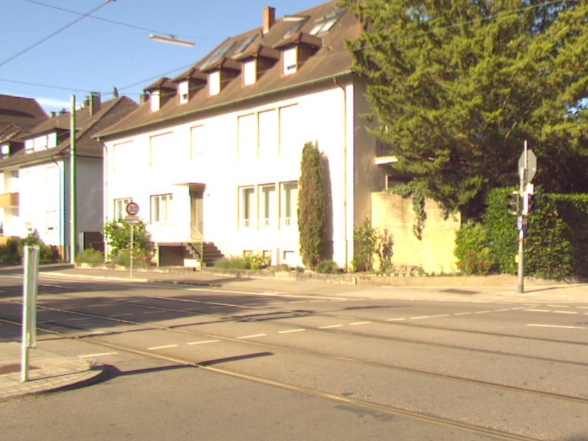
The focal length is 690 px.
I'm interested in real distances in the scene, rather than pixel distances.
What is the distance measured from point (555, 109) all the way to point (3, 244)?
46517mm

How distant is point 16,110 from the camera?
83045mm

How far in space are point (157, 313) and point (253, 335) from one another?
4.38m

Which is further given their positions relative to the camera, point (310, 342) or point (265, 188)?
point (265, 188)

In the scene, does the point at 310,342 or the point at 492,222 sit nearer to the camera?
the point at 310,342

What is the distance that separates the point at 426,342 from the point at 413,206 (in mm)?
15144

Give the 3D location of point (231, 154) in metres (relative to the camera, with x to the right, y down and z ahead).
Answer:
(-2.71, -2.90, 32.59)

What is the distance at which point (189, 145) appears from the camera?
117ft

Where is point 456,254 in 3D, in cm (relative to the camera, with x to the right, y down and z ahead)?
(549, 111, 2277)

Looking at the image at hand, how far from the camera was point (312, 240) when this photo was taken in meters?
26.5

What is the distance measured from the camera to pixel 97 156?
49.8 metres

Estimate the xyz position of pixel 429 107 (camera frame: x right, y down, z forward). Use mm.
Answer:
(4768, -3869, 23921)

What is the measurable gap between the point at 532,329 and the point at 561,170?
1329 centimetres

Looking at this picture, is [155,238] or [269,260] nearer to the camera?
[269,260]

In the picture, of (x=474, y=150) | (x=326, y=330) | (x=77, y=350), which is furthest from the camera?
(x=474, y=150)

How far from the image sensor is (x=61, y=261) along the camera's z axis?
160 ft

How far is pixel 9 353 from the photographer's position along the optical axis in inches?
380

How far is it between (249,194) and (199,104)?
6.44 meters

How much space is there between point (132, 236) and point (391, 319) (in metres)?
26.9

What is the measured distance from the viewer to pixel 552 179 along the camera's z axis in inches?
899

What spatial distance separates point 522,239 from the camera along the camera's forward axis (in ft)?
68.3

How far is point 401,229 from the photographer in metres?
25.2

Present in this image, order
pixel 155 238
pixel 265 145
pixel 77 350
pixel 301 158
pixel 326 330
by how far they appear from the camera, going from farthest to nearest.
pixel 155 238, pixel 265 145, pixel 301 158, pixel 326 330, pixel 77 350
